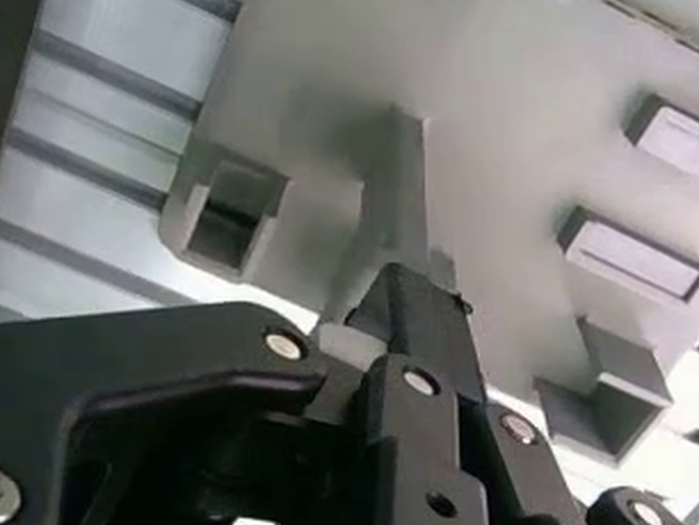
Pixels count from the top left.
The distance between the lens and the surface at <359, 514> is 3.7 inches.
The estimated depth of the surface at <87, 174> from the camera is 14.0 inches.
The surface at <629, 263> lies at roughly 13.6 inches from the camera.
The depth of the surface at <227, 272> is 12.7 inches.
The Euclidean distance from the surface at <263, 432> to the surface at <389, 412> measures 0.6 inches.
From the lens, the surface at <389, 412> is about 4.4 inches away.
